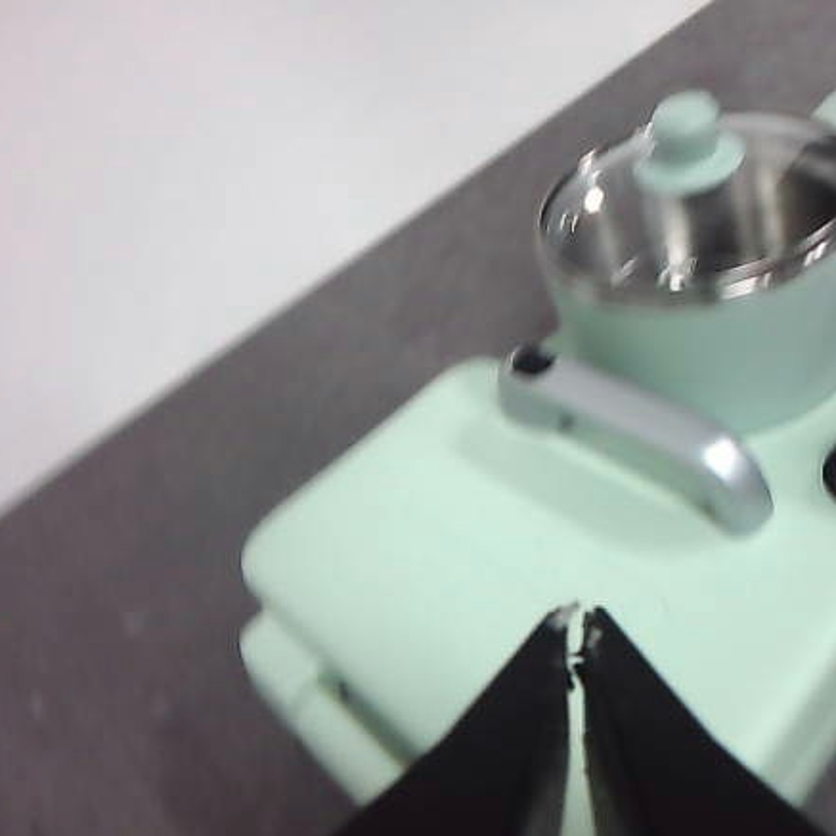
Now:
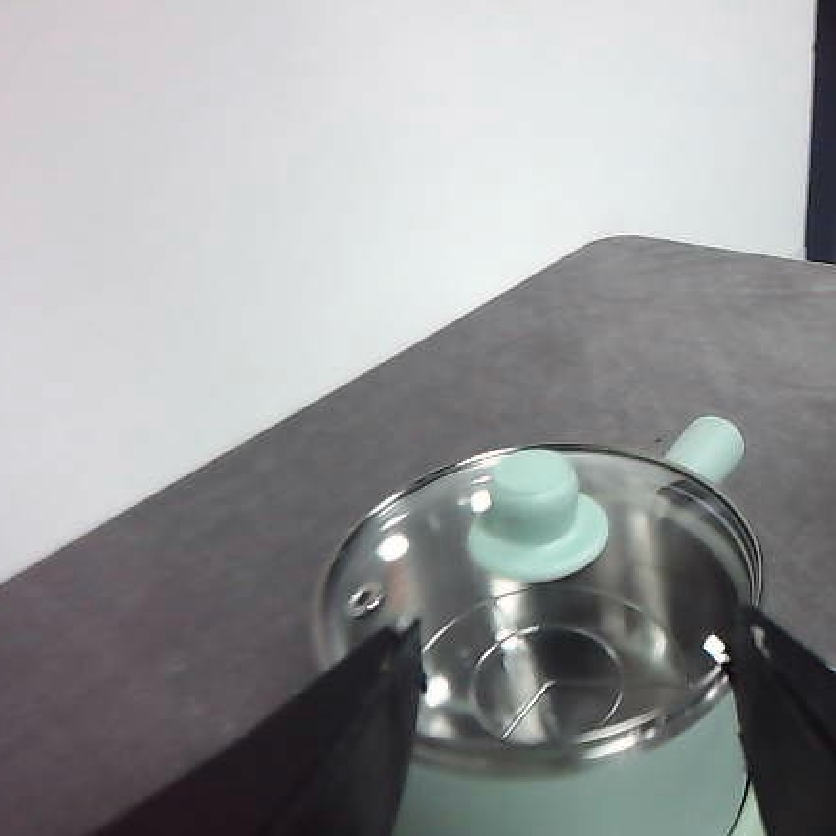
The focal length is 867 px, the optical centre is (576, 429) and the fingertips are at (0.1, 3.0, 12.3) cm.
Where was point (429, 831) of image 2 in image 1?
[627, 362]
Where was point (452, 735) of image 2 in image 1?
[636, 291]
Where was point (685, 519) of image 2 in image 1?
[810, 158]
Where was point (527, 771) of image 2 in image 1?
[686, 308]
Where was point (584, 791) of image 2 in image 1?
[726, 323]
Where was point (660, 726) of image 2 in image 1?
[773, 272]
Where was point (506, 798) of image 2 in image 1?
[674, 329]
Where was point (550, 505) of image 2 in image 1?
[698, 131]
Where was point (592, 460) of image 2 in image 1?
[736, 122]
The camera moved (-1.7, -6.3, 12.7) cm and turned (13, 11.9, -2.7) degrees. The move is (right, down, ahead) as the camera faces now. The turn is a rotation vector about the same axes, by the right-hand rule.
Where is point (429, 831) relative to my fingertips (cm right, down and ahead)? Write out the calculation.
In image 1: (627, 362)
Lens distortion: small
Corrected for the turn = (627, 362) rotated by (-13, -11.9, 2.7) degrees = (443, 559)
Shift in y = 559 - 831 = -272 px
Pixels from centre = 559 - 429 = 130 px
Depth = (focal length * move down - pixels from centre * move ahead) / shift = (867 * (-6.3) - 130 * 12.7) / (-272) = (-5462.1 - 1651) / (-272) = -7113.1 / (-272) = 26.2 cm
Right of the camera = (x - centre x) * depth / focal length = (429 - 576) * 26.2 / 867 = -4.4 cm
Down from the camera = (y - centre y) * depth / focal length = (831 - 429) * 26.2 / 867 = 12.1 cm
Offset = (right, down, depth) - fingertips = (-4.4, 12.1, 26.2) - (0.1, 3.0, 12.3) = (-4.5, 9.1, 13.9) cm
Would the fingertips close on that exact spot? no
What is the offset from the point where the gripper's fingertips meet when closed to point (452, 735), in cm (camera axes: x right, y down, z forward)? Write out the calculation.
In image 1: (636, 291)
Lens distortion: small
Corrected for the turn = (636, 291) rotated by (-13, -11.9, 2.7) degrees = (456, 488)
Shift in y = 488 - 735 = -247 px
Pixels from centre = 488 - 429 = 59 px
Depth = (focal length * move down - pixels from centre * move ahead) / shift = (867 * (-6.3) - 59 * 12.7) / (-247) = (-5462.1 - 749.3) / (-247) = -6211.4 / (-247) = 25.1 cm
Right of the camera = (x - centre x) * depth / focal length = (452 - 576) * 25.1 / 867 = -3.6 cm
Down from the camera = (y - centre y) * depth / focal length = (735 - 429) * 25.1 / 867 = 8.9 cm
Offset = (right, down, depth) - fingertips = (-3.6, 8.9, 25.1) - (0.1, 3.0, 12.3) = (-3.7, 5.9, 12.8) cm
Would the fingertips close on that exact spot? no
